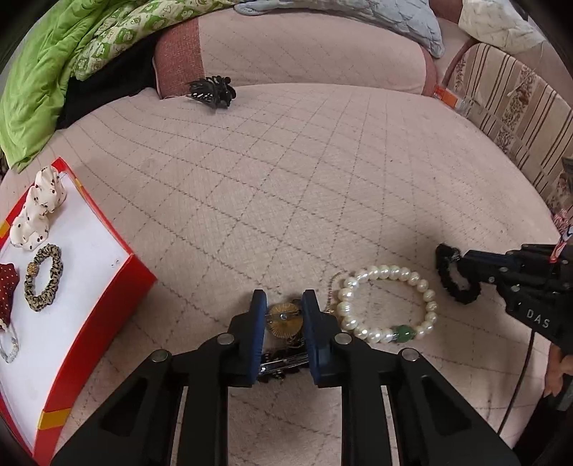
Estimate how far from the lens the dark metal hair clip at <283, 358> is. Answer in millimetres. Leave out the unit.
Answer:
106
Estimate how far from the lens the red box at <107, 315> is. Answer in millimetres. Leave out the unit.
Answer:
85
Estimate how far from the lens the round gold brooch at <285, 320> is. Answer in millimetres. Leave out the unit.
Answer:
118
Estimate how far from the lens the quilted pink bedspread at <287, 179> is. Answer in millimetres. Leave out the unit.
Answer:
187
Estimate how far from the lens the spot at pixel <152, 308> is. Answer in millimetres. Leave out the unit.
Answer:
117
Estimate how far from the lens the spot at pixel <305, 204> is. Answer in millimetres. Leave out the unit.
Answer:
172
